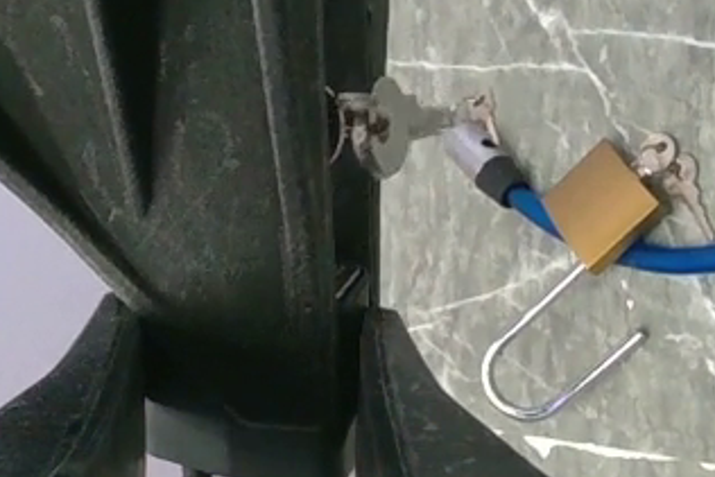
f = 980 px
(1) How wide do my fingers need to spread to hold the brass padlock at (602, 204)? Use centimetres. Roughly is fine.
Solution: roughly 5 cm
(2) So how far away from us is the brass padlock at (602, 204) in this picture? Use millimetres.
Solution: Looks like 461 mm.
